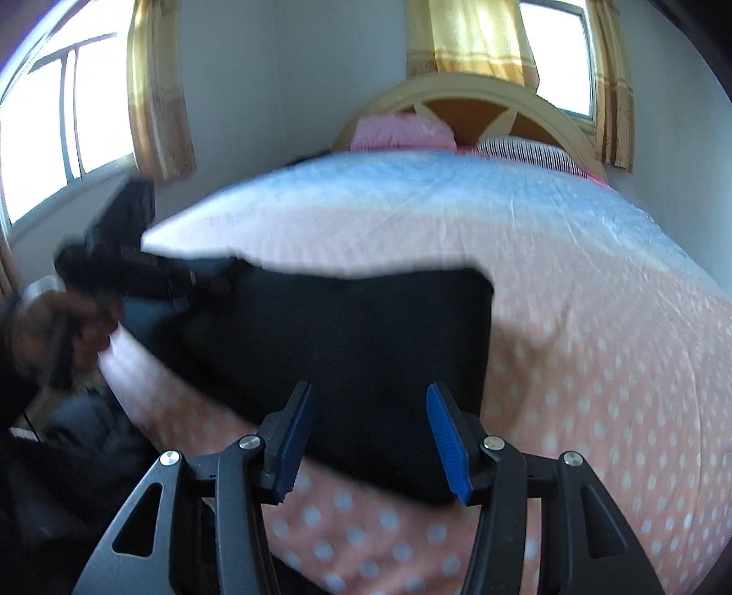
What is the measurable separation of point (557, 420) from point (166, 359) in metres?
0.298

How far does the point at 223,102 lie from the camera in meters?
1.289

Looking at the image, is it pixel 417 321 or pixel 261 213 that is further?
pixel 261 213

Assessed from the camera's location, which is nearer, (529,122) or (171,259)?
(171,259)

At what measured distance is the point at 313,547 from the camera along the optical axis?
9.9 cm

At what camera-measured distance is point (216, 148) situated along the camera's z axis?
1401 millimetres

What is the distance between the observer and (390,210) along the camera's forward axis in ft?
1.470

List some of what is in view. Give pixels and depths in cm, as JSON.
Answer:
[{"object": "striped pillow", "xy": [525, 153], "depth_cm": 110.6}, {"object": "bed", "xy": [594, 320], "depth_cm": 17.9}, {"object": "pink pillow", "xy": [403, 130], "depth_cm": 123.6}, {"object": "curved cream headboard", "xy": [471, 93], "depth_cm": 124.0}]

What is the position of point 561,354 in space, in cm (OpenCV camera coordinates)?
(13.1, 2.7, 15.8)

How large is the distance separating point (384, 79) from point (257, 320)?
203.8cm

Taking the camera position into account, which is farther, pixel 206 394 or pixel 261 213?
pixel 261 213

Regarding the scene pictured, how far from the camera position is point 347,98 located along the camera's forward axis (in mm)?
1602

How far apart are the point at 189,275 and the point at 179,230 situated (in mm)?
476

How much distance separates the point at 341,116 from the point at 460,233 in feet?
6.401

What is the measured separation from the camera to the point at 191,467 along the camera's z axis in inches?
2.40

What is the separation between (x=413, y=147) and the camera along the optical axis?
1250mm

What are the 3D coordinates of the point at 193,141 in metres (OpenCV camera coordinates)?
(-1.083, -1.062, 1.221)

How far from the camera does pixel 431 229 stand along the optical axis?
0.367 metres
